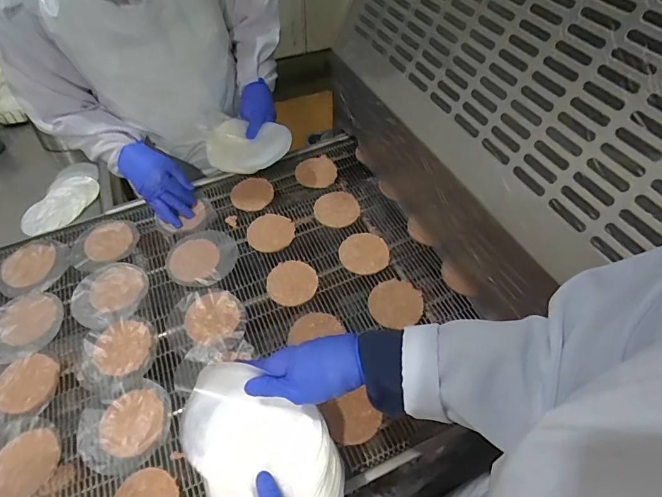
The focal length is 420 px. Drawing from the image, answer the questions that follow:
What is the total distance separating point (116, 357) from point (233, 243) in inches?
10.41

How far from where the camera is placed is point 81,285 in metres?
0.704

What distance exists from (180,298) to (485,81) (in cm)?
56.1

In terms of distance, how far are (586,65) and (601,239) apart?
18.2 centimetres

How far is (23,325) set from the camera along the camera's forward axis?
67.0 centimetres

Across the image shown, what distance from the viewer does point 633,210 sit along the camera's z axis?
0.397 m

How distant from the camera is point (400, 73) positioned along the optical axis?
0.640 metres

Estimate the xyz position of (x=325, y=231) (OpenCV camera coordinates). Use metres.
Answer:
(-0.011, -0.031, 0.769)

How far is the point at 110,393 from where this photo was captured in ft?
1.956

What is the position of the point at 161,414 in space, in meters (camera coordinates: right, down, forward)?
(-0.235, 0.229, 0.576)

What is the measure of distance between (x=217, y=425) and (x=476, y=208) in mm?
400

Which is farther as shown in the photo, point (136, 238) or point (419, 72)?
point (136, 238)

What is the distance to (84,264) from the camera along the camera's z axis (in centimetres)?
73.9

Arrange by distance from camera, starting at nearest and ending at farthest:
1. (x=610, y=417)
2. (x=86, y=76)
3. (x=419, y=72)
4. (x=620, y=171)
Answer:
(x=610, y=417)
(x=620, y=171)
(x=419, y=72)
(x=86, y=76)

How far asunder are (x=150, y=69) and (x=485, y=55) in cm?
54.9

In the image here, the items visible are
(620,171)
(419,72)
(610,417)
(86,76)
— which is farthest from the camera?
(86,76)

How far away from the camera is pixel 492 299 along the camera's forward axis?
1.878 feet

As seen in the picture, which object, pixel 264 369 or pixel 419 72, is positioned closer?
pixel 264 369

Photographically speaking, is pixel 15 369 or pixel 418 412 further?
pixel 15 369

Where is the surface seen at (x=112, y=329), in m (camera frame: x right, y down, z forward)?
(-0.347, 0.129, 0.659)

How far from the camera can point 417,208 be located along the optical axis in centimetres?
70.1

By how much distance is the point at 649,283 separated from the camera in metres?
0.273

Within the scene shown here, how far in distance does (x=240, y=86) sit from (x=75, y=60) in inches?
11.68
